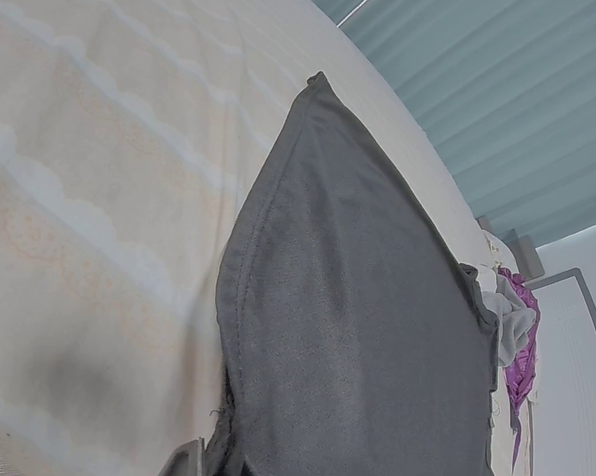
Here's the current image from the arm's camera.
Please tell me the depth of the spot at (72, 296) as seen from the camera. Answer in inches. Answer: Roughly 3.2 inches
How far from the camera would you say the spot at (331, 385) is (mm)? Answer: Roughly 163 millimetres
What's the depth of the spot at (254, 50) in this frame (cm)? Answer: Roughly 31.4 centimetres
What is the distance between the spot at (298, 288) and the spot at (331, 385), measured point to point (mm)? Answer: Roughly 60 millimetres
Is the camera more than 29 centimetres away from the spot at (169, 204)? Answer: No
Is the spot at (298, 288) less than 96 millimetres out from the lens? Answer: No
